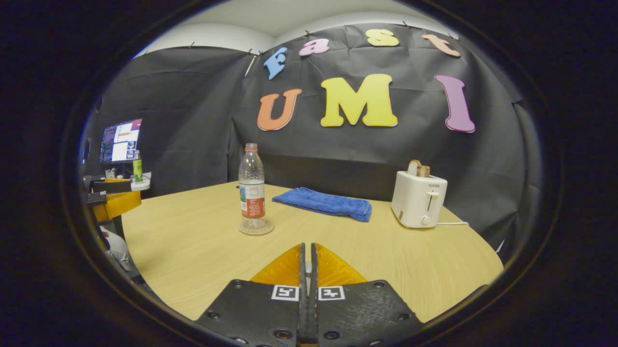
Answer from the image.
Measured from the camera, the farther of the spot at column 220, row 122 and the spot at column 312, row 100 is the spot at column 220, row 122.
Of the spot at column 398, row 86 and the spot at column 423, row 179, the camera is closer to the spot at column 423, row 179.
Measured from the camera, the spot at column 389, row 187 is 57.9 centimeters away.
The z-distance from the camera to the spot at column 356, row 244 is 30.1 centimeters.
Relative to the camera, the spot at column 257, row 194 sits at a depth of 33.8 centimeters.
